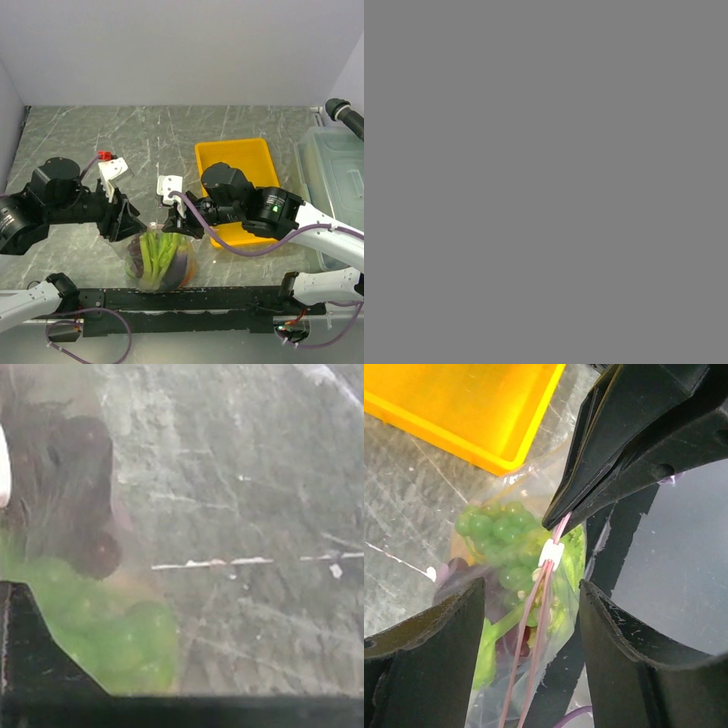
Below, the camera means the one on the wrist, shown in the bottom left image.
* **the spot at pixel x=337, y=453 camera distance:** 18.4 inches.
* **the spot at pixel x=188, y=581 range from camera:** 17.2 inches.
* **the spot at pixel x=270, y=487 camera distance:** 18.0 inches.
* **less depth (the spot at pixel x=64, y=660 vs the spot at pixel x=330, y=445):** The spot at pixel x=64, y=660.
* **distance between the spot at pixel x=337, y=453 and the spot at pixel x=64, y=660:** 15.3 inches.
* **depth reading for the spot at pixel x=313, y=424:** 18.4 inches.
* **the spot at pixel x=187, y=547–the spot at pixel x=270, y=487 distance:** 2.5 inches.
